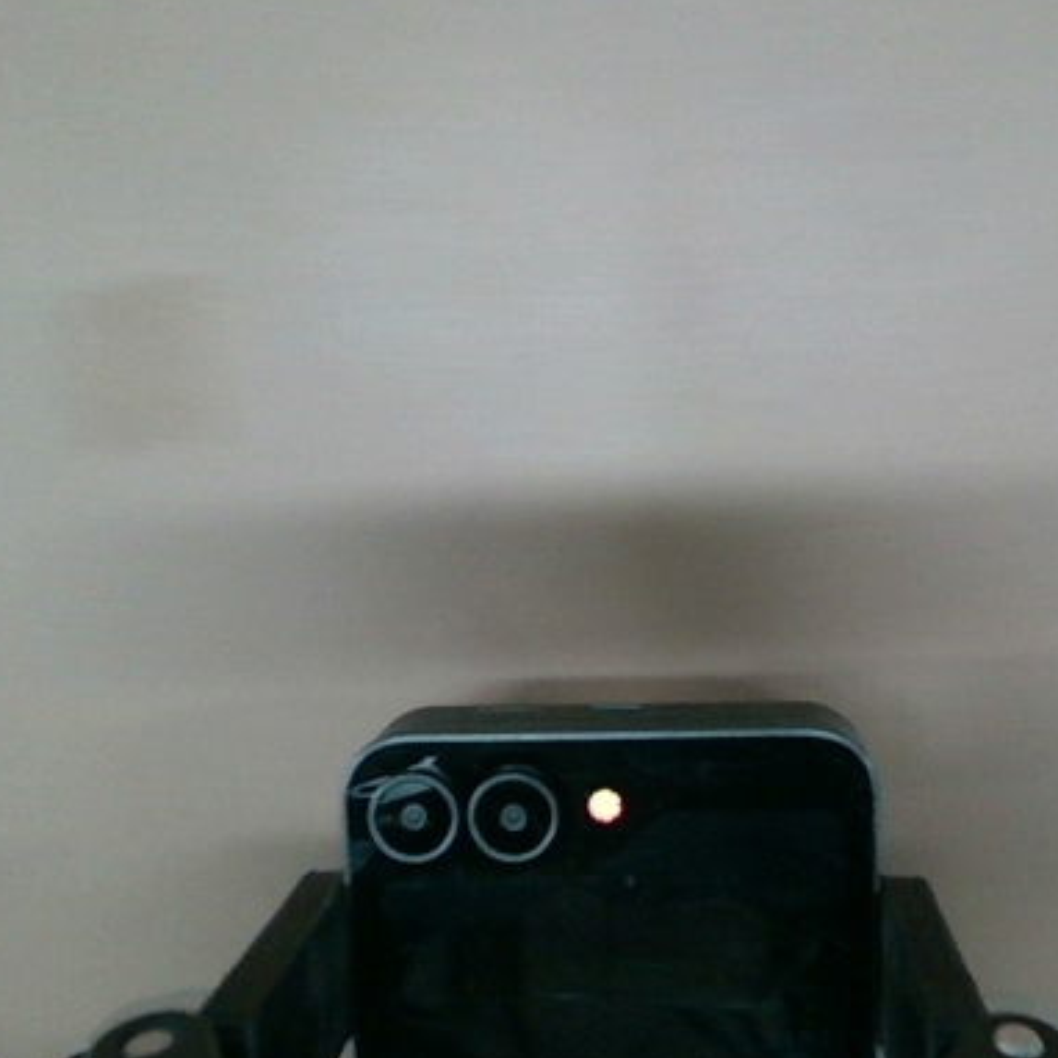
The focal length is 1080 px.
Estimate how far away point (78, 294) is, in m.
0.185
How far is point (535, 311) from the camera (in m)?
0.186
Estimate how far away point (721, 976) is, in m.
0.143
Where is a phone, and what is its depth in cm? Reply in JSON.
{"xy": [613, 901], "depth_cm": 14.2}
